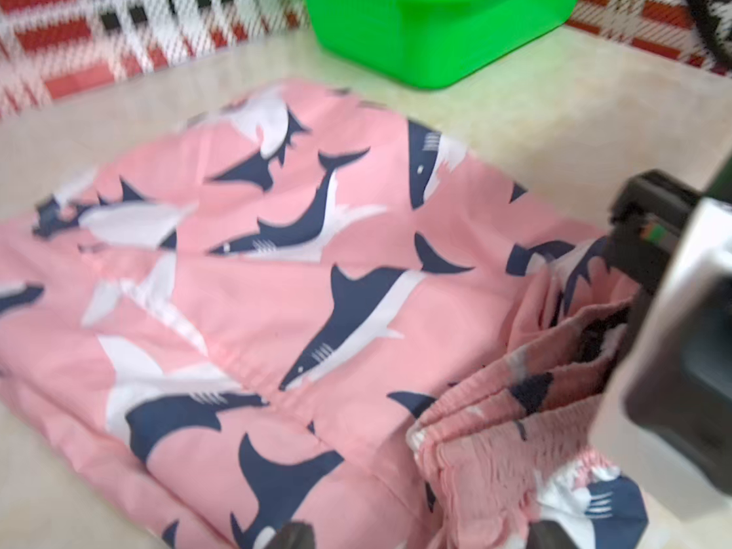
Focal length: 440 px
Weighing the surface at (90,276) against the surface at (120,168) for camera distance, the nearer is the surface at (90,276).
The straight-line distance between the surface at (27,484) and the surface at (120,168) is 23.6cm.
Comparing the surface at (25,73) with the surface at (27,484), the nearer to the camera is the surface at (27,484).
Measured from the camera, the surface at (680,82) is 47.0cm away.
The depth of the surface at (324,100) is 42.0cm.
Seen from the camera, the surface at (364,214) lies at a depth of 31.8cm.
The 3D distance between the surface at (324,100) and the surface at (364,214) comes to 15.3cm.
